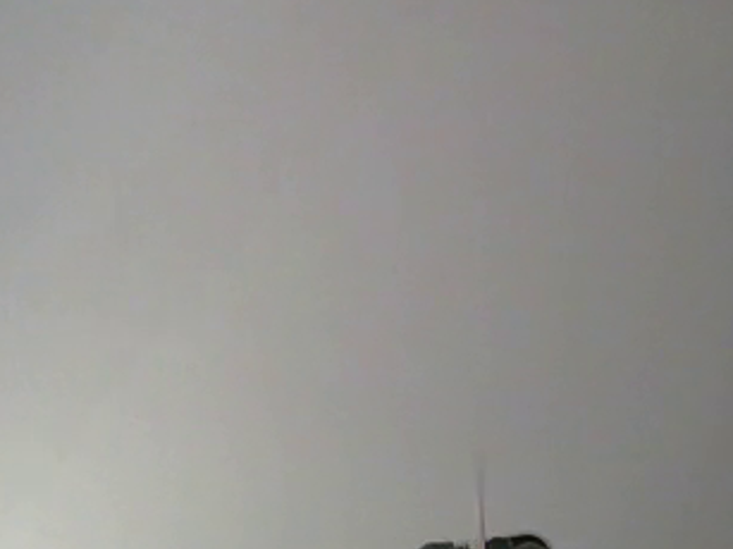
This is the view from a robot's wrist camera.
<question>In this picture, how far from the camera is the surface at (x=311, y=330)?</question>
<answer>About 0.727 m</answer>
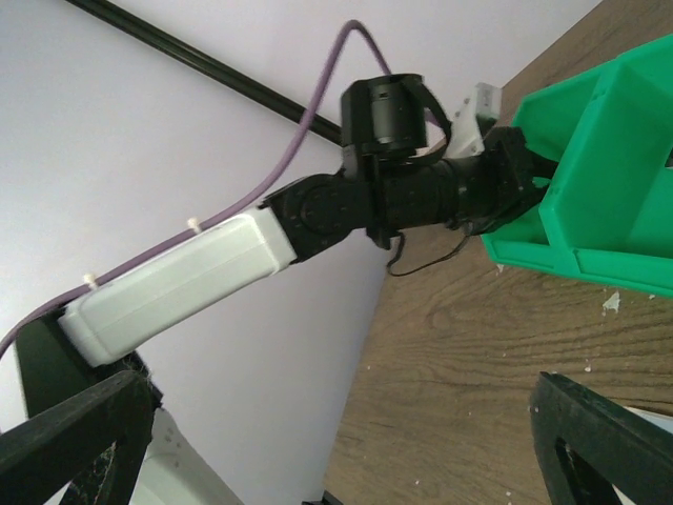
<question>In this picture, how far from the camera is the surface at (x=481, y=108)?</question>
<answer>About 0.378 m</answer>
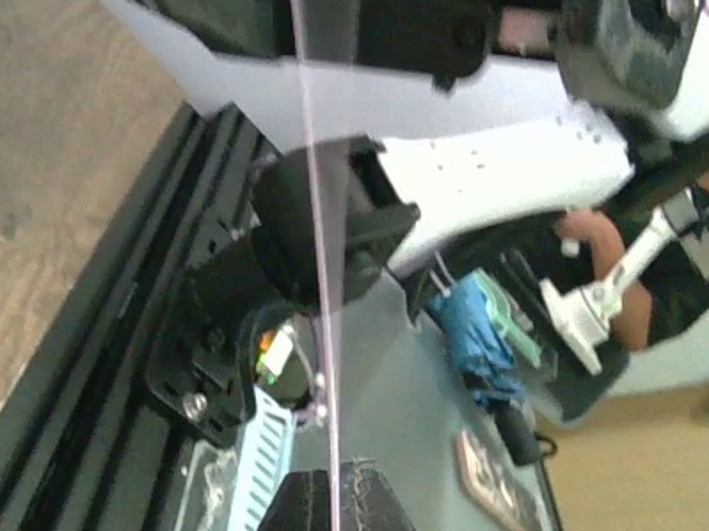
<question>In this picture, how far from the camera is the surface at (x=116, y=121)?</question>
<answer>About 0.510 m</answer>
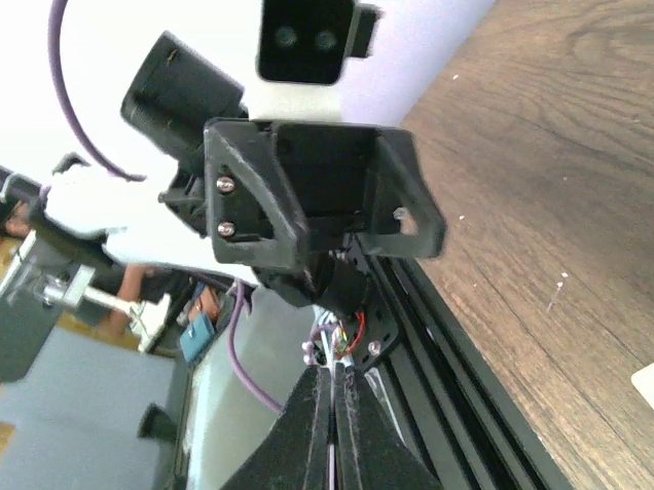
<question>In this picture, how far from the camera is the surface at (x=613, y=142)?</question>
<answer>About 0.322 m</answer>
